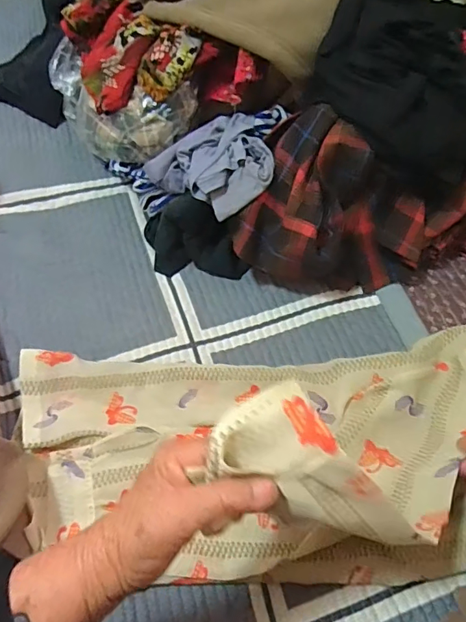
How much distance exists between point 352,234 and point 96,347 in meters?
0.367

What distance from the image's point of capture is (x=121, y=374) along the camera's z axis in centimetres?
57.4

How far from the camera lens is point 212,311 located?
2.118 feet

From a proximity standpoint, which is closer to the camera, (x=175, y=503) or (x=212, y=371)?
(x=175, y=503)

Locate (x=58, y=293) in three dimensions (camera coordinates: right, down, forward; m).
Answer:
(-0.242, -0.024, 0.655)

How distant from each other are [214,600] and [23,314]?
1.382 feet

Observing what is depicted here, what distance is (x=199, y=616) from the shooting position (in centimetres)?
46.0

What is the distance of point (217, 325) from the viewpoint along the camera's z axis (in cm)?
63.0

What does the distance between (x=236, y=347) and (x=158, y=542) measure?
354mm

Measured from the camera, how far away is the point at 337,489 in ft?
0.989

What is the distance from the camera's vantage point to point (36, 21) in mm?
972

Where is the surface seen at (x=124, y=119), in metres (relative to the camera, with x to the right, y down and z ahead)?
(-0.154, -0.271, 0.671)

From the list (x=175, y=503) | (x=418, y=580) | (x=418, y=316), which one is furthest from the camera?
(x=418, y=316)

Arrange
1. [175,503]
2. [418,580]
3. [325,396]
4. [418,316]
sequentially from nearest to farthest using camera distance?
1. [175,503]
2. [418,580]
3. [325,396]
4. [418,316]

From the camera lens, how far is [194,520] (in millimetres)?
274

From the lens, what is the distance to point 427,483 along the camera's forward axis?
1.469 ft

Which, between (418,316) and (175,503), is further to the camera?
(418,316)

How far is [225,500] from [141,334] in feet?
1.221

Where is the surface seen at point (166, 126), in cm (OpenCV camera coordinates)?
(-9.2, -25.4, 65.1)

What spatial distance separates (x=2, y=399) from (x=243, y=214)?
1.221ft

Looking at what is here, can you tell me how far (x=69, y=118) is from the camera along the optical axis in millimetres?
801

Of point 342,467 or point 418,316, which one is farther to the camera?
point 418,316

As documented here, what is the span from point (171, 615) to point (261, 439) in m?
0.289
